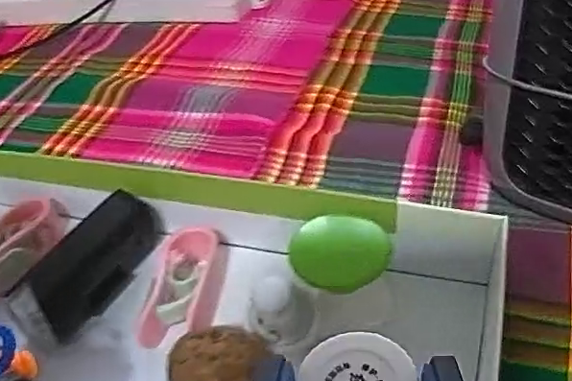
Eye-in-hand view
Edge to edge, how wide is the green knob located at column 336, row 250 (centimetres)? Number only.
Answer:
3.3
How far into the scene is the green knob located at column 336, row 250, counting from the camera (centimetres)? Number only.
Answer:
18.8
